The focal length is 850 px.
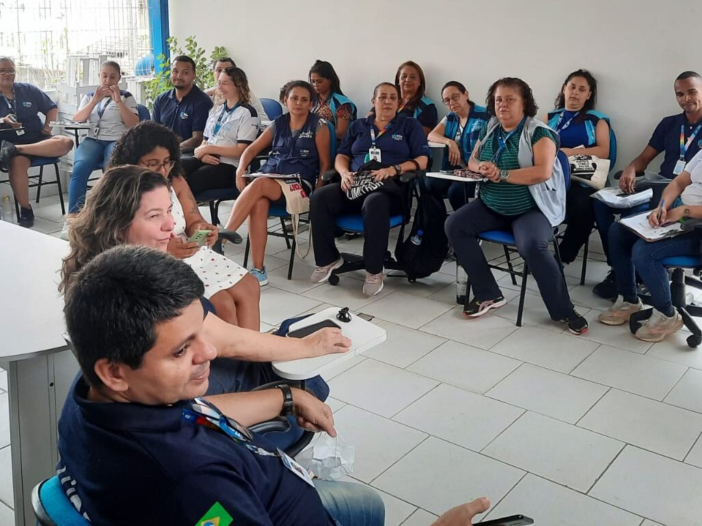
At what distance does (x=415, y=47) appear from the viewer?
19.9ft

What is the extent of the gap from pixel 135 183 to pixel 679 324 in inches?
110

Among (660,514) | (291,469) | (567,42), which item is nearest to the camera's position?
(291,469)

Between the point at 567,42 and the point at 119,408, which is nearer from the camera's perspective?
the point at 119,408

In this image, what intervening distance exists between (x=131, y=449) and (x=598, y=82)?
4.68 m

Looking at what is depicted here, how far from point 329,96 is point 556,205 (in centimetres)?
225

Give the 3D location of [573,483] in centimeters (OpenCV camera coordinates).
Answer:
(73, 72, 277)

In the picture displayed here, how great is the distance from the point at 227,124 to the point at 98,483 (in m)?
4.62

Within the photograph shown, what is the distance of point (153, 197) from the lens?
2.37 metres

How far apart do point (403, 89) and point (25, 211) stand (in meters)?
2.96

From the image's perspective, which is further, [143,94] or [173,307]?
[143,94]

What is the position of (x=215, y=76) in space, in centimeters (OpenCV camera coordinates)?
(-108, -149, 678)

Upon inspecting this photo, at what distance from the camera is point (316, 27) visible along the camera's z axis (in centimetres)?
660

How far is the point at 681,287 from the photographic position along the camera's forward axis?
4.10m

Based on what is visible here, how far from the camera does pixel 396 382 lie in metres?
3.57

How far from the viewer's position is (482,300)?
173 inches

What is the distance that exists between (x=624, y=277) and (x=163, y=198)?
8.81ft

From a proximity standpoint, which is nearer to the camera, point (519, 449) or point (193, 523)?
point (193, 523)

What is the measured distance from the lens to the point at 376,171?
189 inches

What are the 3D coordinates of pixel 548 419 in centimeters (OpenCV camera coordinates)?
(75, 59, 322)

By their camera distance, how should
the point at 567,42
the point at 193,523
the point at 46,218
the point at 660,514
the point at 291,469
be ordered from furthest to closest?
the point at 46,218, the point at 567,42, the point at 660,514, the point at 291,469, the point at 193,523

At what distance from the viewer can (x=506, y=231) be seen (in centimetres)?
436

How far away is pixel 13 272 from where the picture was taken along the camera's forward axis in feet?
8.70
